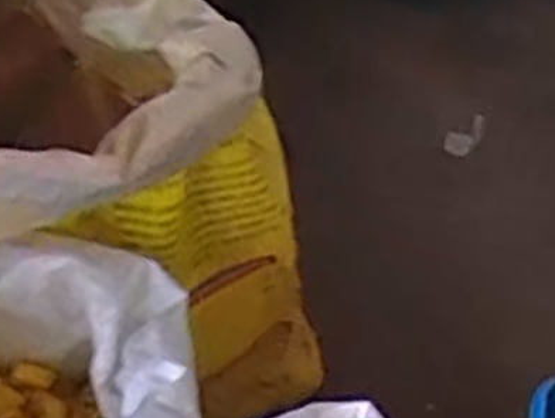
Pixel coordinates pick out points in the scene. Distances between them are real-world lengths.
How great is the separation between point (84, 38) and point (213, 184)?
166 mm

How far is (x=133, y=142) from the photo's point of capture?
0.682 metres

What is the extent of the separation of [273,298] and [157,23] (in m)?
0.231

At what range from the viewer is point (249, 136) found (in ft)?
2.663

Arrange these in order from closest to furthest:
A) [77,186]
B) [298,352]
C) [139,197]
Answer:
[77,186] → [139,197] → [298,352]

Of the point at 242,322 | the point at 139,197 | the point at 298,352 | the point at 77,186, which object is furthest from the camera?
the point at 298,352

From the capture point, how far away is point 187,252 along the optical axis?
32.07 inches

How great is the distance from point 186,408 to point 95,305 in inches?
4.01

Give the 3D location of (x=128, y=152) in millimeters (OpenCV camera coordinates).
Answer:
(-95, -36, 680)

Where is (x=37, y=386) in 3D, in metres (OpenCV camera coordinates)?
(-0.180, 0.133, 0.810)

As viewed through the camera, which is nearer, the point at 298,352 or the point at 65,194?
the point at 65,194

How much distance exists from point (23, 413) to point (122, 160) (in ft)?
0.775

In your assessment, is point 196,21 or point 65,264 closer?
point 65,264

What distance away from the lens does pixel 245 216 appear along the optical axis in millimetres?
816

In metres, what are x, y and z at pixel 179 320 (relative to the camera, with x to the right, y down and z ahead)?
(-0.065, 0.073, 0.711)

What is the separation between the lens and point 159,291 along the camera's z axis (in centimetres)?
71.2

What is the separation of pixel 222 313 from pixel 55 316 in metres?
0.149

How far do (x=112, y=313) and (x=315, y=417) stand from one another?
145 millimetres

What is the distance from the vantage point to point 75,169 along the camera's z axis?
0.656 meters

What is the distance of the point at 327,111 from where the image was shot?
1.660 metres

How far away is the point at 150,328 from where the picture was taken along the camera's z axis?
69.7 cm

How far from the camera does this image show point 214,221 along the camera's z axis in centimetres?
80.8

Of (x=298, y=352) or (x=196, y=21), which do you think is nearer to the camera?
(x=196, y=21)
